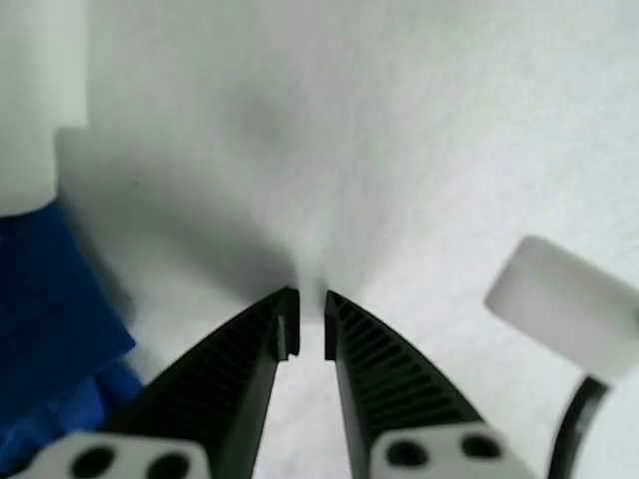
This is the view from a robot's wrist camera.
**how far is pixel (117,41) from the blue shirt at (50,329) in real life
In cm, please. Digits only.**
7.2

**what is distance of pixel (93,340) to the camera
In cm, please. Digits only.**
11.6

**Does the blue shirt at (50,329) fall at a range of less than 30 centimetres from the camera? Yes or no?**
yes

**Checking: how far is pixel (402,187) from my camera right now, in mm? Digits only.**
127

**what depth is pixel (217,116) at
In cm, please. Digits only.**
11.5

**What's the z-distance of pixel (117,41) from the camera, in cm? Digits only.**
10.7

